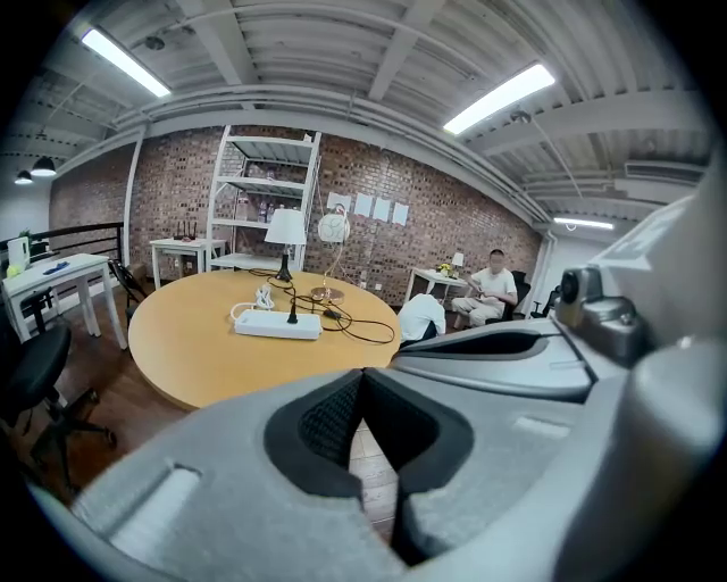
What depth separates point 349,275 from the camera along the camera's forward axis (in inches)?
97.58

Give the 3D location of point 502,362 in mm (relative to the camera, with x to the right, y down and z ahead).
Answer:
(68, 35, 65)

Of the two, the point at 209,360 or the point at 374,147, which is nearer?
the point at 209,360

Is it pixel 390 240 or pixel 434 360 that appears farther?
pixel 390 240

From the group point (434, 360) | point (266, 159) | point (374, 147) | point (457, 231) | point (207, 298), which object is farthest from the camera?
point (457, 231)

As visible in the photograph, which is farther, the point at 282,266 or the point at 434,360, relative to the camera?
the point at 282,266

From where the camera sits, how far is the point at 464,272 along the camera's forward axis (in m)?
3.007

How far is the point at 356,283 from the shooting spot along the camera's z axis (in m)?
2.540

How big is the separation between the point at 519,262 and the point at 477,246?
6.032 feet

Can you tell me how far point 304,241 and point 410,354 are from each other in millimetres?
887

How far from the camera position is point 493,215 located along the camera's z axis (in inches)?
111.38

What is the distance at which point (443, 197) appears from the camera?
8.091 ft

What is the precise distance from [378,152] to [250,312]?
8.576 ft

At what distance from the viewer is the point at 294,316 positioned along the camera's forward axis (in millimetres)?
428

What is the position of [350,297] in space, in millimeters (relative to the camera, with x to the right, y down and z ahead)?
(-57, 38, 806)

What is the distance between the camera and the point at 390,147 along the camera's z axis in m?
2.024

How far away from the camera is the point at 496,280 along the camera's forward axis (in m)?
1.899

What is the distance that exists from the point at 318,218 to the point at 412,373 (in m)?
2.365

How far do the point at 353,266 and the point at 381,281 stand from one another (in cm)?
49.4

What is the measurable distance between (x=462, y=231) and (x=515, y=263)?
211.4 centimetres

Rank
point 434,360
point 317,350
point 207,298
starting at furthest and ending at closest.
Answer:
point 207,298 → point 317,350 → point 434,360

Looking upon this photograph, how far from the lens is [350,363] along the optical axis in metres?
0.380

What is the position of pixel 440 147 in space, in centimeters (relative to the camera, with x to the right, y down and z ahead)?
(108.3, -198.5, 186.2)
